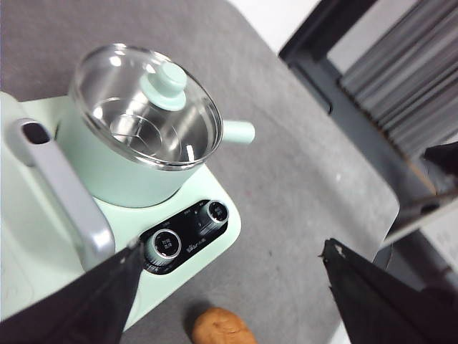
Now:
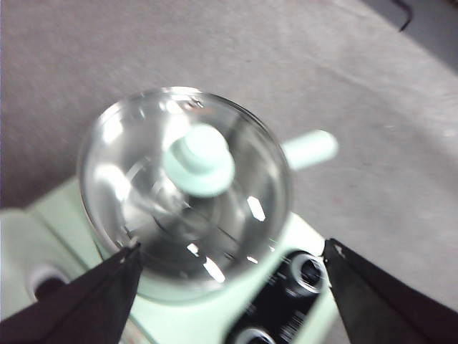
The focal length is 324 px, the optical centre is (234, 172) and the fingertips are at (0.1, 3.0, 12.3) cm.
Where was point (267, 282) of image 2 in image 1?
[181, 211]
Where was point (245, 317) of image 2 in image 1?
[159, 226]
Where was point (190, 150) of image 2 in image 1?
[165, 73]
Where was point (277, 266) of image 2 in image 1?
[192, 204]
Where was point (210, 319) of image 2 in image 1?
[133, 220]
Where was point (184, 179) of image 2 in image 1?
[154, 94]
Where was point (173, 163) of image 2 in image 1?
[148, 84]
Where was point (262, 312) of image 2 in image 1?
[174, 228]
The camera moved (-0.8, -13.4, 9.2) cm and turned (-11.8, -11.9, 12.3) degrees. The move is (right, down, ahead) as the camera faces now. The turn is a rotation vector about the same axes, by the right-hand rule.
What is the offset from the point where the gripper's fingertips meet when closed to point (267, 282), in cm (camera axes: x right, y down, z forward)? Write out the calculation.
Match in image 1: (181, 211)
Lens distortion: small
Corrected for the turn = (181, 211) rotated by (11.8, 11.9, -12.3) degrees = (251, 147)
Shift in y = 147 - 282 = -135 px
Pixels from centre = 147 - 172 = -25 px
Depth = (focal length · move down - pixels from centre · move ahead) / shift = (324 · (-13.4) - (-25) · 9.2) / (-135) = (-4341.6 - (-230)) / (-135) = -4111.6 / (-135) = 30.5 cm
Right of the camera = (x - centre x) · depth / focal length = (267 - 234) · 30.5 / 324 = 3.1 cm
Down from the camera = (y - centre y) · depth / focal length = (282 - 172) · 30.5 / 324 = 10.4 cm
From the fingertips = (right, down, depth) - fingertips = (3.1, 10.4, 30.5) - (0.1, 3.0, 12.3) = (3.0, 7.4, 18.2) cm
Between the fingers? no
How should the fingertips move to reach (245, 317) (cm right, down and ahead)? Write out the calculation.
Match in image 1: (159, 226)
Lens distortion: small
Corrected for the turn = (159, 226) rotated by (11.8, 11.9, -12.3) degrees = (234, 166)
Shift in y = 166 - 317 = -151 px
Pixels from centre = 166 - 172 = -6 px
Depth = (focal length · move down - pixels from centre · move ahead) / shift = (324 · (-13.4) - (-6) · 9.2) / (-151) = (-4341.6 - (-55.2)) / (-151) = -4286.4 / (-151) = 28.4 cm
Right of the camera = (x - centre x) · depth / focal length = (245 - 234) · 28.4 / 324 = 1.0 cm
Down from the camera = (y - centre y) · depth / focal length = (317 - 172) · 28.4 / 324 = 12.7 cm
From the fingertips = (right, down, depth) - fingertips = (1.0, 12.7, 28.4) - (0.1, 3.0, 12.3) = (0.9, 9.7, 16.1) cm
Between the fingers? no
